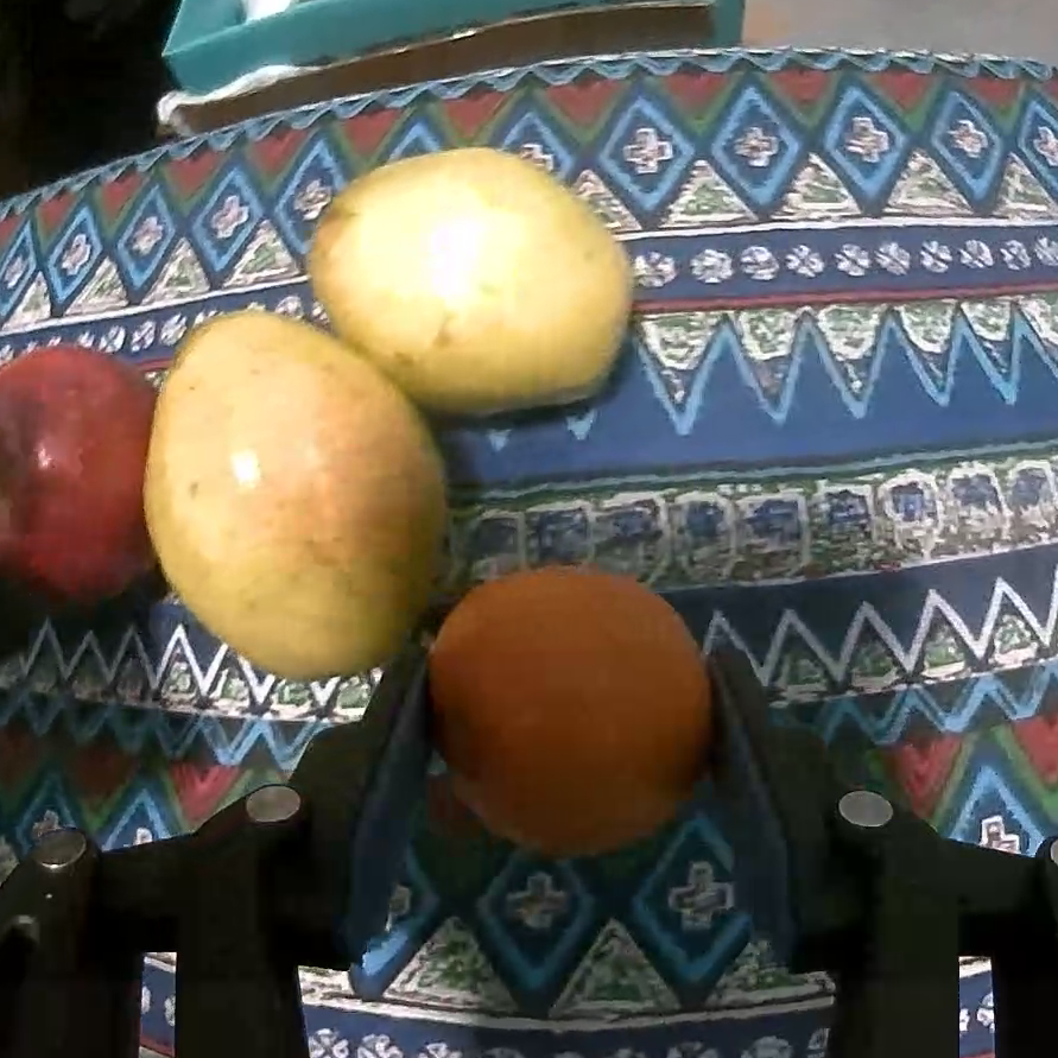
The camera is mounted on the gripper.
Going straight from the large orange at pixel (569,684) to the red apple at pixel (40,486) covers 131 millimeters.
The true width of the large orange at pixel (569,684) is 40 millimeters.
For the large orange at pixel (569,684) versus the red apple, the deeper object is the red apple.
